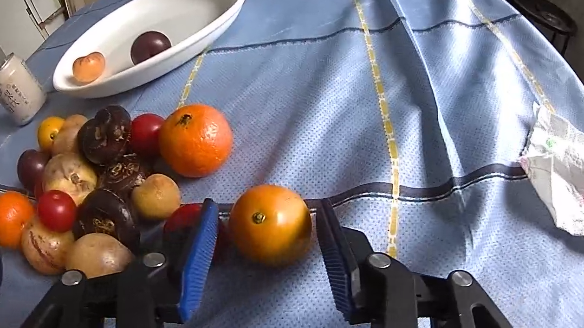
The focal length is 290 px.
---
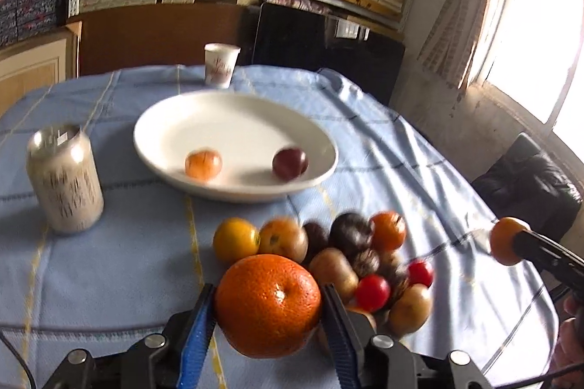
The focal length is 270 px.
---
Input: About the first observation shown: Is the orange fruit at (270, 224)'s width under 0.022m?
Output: No
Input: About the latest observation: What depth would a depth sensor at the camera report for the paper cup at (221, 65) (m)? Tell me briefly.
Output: I'd estimate 0.461m.
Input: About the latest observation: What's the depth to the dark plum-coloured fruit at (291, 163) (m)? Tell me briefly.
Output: Estimated at 0.287m.
